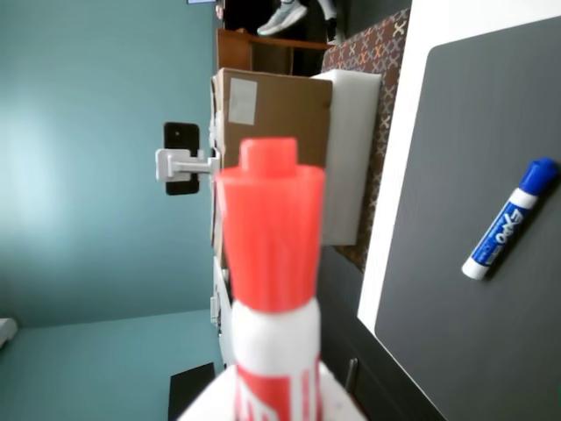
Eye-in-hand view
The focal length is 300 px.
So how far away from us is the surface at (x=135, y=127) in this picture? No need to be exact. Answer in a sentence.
From the lens, the surface at (x=135, y=127) is about 244 centimeters away.
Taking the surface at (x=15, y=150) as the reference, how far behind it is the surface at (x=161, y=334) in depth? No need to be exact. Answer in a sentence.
How much farther the surface at (x=161, y=334) is than the surface at (x=15, y=150) from the camera: 58 centimeters.
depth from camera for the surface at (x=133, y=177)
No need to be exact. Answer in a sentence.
Relative to the camera, the surface at (x=133, y=177) sits at a depth of 256 centimeters.
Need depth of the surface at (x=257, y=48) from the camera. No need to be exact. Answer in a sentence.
The distance between the lens and the surface at (x=257, y=48) is 210 centimeters.
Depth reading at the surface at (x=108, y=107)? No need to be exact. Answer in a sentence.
The surface at (x=108, y=107) lies at roughly 234 centimeters from the camera.
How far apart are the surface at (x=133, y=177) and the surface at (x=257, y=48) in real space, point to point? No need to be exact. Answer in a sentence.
The distance separating the surface at (x=133, y=177) and the surface at (x=257, y=48) is roughly 143 centimeters.
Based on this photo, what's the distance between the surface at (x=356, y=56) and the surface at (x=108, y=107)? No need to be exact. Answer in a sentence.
In the real scene, the surface at (x=356, y=56) and the surface at (x=108, y=107) are separated by 218 centimeters, point to point.
